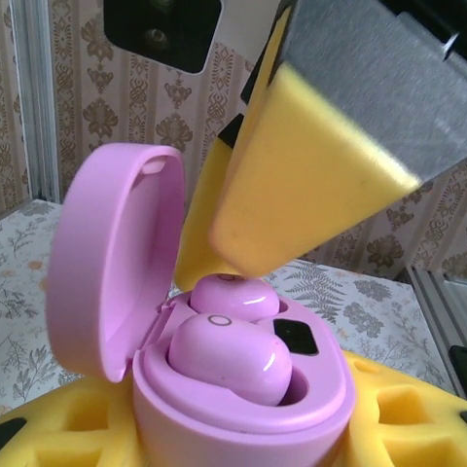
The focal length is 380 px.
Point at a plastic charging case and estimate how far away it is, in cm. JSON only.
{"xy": [242, 432], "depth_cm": 5.8}
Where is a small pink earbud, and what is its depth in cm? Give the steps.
Pixel: (216, 349)
Edges: (175, 333), (290, 377)
Span in the image = √((290 − 175)² + (377 − 333)²) = 123 px
Real span ≈ 2.2 cm
Depth = focal length × real span / span in the image = 380 × 2.2 / 123 = 6.8 cm
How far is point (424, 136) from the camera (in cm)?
7.3
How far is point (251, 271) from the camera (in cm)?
8.3
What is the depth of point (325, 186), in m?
0.071
